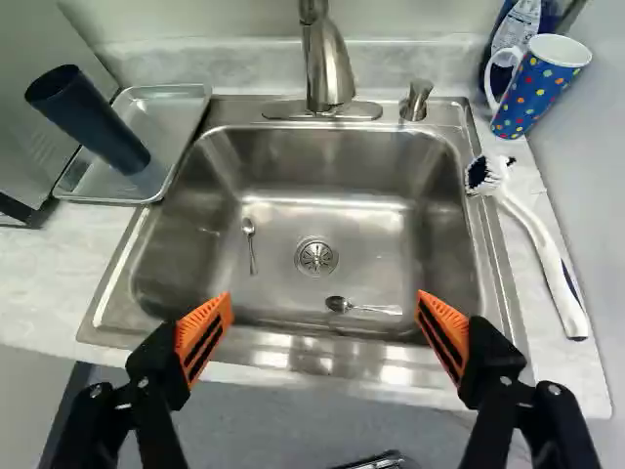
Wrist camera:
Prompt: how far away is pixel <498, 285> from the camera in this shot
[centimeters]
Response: 34.6 cm

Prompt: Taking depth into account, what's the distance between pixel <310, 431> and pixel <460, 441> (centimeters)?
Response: 62.6 cm

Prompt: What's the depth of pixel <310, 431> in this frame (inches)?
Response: 38.6 in

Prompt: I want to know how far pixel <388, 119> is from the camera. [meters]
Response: 0.480 m

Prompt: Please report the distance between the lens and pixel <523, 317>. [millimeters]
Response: 325 mm

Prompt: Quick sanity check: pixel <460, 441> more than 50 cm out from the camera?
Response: Yes

